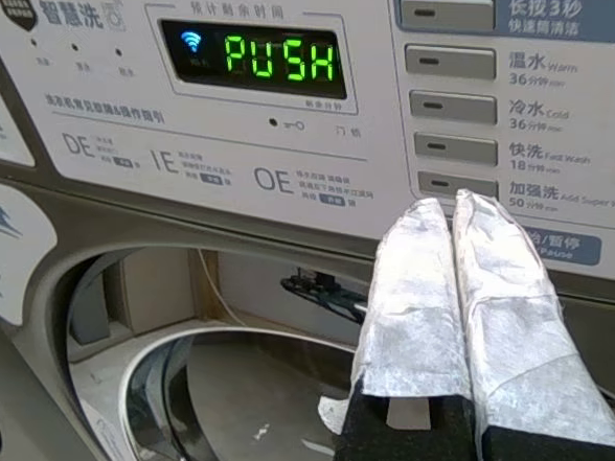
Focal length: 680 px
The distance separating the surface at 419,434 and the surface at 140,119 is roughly 24.6 cm.
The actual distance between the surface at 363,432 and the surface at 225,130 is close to 21.0 cm.
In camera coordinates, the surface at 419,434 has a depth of 8.1 cm.
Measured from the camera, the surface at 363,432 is 8.3 cm away.
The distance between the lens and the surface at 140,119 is 30.1 cm.
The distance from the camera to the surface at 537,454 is 7.6 cm.
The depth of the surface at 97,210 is 36.4 cm.
